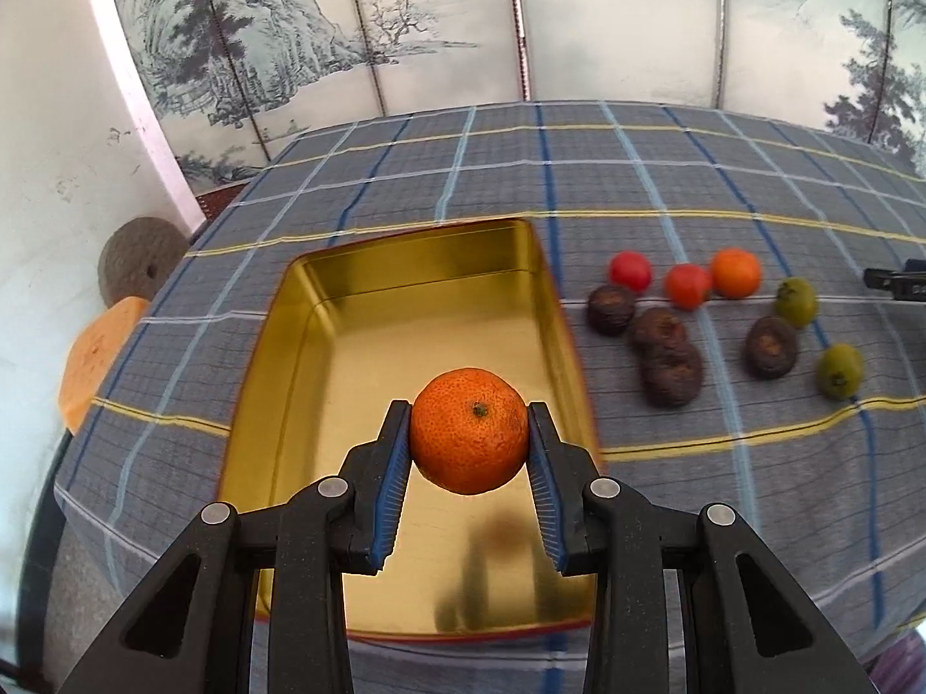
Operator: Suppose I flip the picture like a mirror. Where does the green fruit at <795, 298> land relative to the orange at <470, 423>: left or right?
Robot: left
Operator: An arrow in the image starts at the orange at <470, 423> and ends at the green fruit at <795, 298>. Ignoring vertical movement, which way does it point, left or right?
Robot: right
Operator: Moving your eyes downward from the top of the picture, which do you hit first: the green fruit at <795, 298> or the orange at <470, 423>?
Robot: the green fruit
